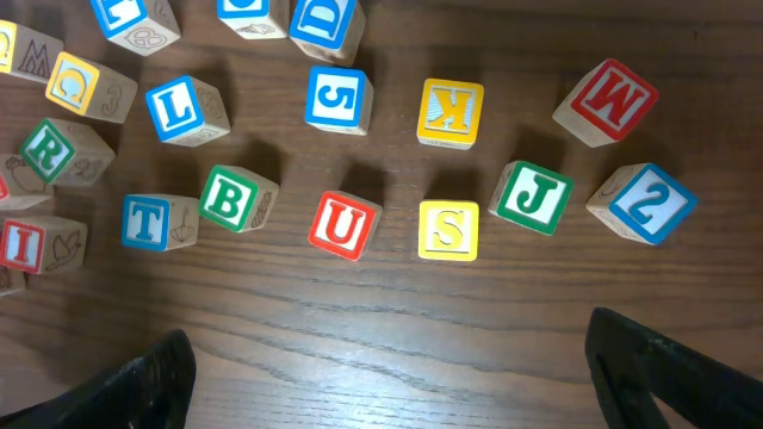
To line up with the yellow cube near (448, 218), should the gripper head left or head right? right
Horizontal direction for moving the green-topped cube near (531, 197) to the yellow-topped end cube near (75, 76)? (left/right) left
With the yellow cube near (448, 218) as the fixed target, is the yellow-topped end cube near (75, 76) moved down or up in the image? down
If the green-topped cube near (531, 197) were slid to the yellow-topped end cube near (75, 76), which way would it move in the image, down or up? up
